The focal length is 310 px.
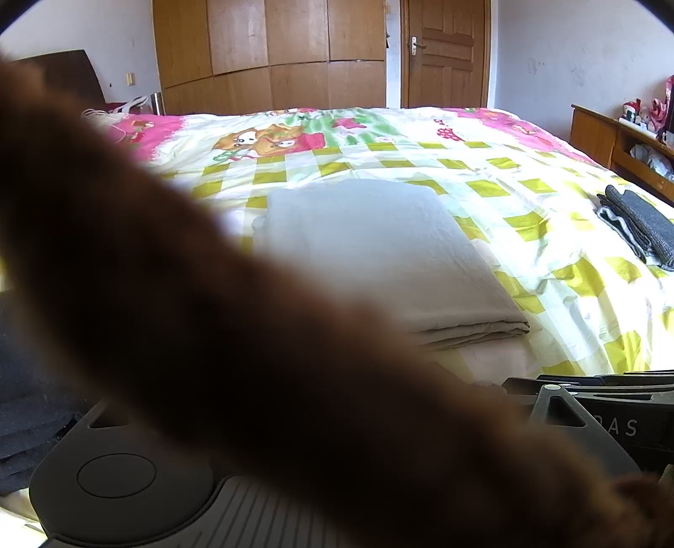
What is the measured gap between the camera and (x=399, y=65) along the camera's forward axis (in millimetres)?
2244

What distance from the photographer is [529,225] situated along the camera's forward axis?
353 mm

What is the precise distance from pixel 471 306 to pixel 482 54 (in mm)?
3257

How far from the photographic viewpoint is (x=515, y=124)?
90.7 cm

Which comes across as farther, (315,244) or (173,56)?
(173,56)

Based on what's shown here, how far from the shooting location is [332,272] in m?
0.237

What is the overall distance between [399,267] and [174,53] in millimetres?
2475

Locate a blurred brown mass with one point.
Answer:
[211, 337]

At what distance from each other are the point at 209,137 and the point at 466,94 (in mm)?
2716

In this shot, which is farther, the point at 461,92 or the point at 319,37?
the point at 461,92

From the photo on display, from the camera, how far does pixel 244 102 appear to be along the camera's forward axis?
1.913m

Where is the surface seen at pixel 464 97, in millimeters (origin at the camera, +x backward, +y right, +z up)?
(-2457, 1224, 1876)

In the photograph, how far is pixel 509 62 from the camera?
200.1 centimetres

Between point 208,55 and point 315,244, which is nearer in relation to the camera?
point 315,244

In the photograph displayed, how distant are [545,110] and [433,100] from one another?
1085mm

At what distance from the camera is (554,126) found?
1726 mm

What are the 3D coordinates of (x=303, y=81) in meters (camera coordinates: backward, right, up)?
(-1.868, -0.247, 1.489)

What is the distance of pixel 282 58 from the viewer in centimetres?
173.6
